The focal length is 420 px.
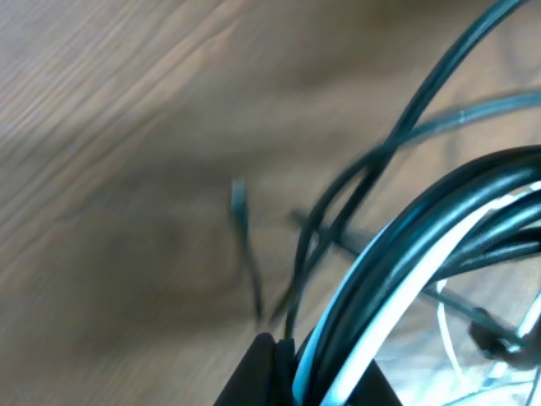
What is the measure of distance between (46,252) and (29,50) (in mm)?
168

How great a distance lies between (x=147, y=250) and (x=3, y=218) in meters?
0.107

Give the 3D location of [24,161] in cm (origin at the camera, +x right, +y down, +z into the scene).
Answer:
(-17.8, -3.0, 32.0)

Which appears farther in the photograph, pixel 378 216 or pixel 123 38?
pixel 123 38

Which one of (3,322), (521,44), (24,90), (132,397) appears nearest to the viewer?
(132,397)

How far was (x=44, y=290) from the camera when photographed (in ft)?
0.951

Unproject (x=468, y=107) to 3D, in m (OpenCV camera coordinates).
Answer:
(0.150, -0.072, 0.301)

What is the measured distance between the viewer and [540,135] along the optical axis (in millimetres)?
289

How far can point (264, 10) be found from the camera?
1.120 feet

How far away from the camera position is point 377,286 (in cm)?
7.3

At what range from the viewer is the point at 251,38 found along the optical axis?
335 millimetres

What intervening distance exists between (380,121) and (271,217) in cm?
10.9

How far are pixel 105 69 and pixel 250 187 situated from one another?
0.153 m

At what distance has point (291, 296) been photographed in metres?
0.273

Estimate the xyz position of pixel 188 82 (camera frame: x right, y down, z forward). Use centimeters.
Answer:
(-6.2, -9.3, 32.8)

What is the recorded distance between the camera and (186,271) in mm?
285

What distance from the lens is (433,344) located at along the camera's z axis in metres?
0.255

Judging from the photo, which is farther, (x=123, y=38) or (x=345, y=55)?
(x=123, y=38)

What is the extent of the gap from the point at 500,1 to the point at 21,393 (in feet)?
1.478

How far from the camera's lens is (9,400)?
0.271 m

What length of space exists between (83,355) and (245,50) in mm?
247

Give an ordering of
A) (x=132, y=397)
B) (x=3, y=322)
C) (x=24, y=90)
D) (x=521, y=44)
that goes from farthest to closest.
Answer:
1. (x=24, y=90)
2. (x=521, y=44)
3. (x=3, y=322)
4. (x=132, y=397)

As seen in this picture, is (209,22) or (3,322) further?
(209,22)
